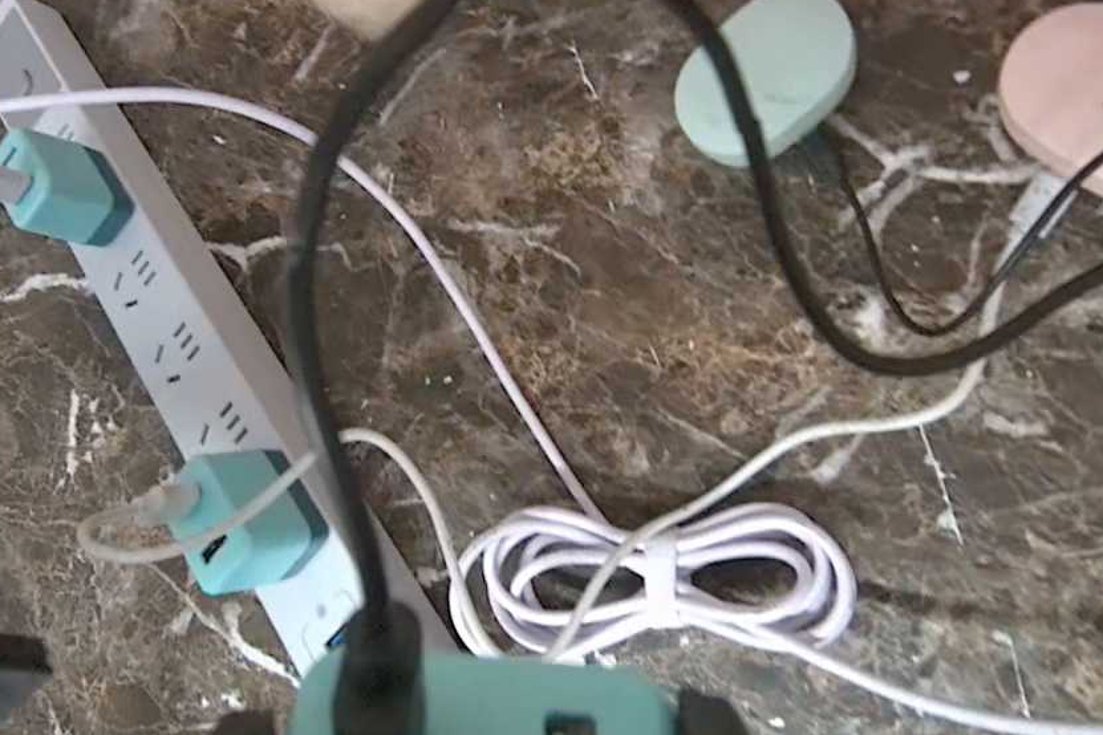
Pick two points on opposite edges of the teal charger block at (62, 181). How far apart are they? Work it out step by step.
True span ≈ 4.0 cm
Endpoints: (49, 236), (73, 142)
Span in the image = √((73 - 49)² + (236 - 142)²) = 97 px
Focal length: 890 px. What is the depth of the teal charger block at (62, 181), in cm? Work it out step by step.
Depth = focal length × true span / span in the image = 890 × 4.0 / 97 = 36.7 cm
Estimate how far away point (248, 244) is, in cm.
40.8
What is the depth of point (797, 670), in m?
0.28
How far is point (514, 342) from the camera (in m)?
0.34
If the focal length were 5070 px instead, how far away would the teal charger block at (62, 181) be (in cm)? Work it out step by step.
Depth = focal length × true span / span in the image = 5070 × 4.0 / 97 = 209.1 cm
